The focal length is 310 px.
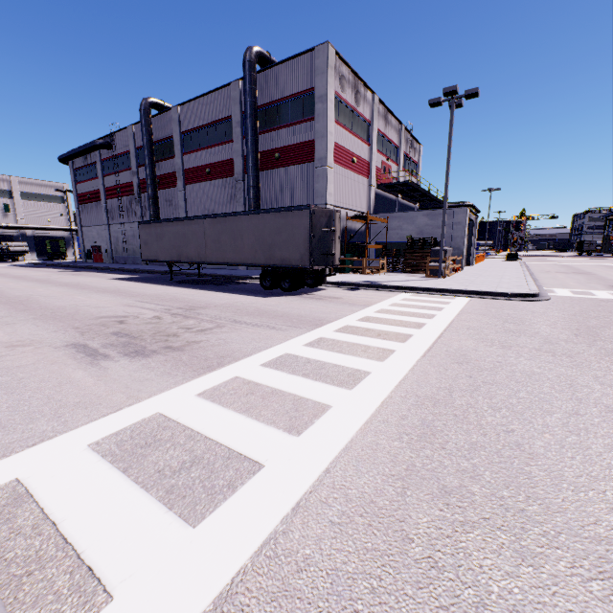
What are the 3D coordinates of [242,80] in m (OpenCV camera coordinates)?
(-5.02, -17.79, 24.17)

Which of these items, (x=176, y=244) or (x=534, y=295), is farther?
(x=176, y=244)

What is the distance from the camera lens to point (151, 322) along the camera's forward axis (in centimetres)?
905

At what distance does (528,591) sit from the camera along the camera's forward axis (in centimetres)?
194

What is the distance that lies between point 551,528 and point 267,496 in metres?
2.26

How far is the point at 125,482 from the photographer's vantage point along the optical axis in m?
2.86

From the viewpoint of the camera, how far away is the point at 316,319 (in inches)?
367

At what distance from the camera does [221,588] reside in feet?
6.43

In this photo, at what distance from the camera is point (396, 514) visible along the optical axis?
2496 millimetres

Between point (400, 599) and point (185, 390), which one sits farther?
point (185, 390)

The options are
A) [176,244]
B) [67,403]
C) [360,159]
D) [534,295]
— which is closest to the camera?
[67,403]

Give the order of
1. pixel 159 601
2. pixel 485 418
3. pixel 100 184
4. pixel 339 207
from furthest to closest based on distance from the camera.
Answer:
pixel 100 184
pixel 339 207
pixel 485 418
pixel 159 601

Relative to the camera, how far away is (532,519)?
8.03 ft

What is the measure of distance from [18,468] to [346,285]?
587 inches

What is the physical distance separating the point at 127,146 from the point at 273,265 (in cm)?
3079

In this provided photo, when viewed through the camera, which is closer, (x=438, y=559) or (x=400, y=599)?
(x=400, y=599)

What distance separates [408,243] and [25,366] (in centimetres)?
2449

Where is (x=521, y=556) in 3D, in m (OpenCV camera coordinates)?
(1.51, 1.76, 2.15)

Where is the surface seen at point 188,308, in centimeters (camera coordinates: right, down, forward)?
(-426, 9, 1103)

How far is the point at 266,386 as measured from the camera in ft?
15.8

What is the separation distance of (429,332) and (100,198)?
45794mm

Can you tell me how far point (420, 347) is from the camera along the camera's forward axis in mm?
6688

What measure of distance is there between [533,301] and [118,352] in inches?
561
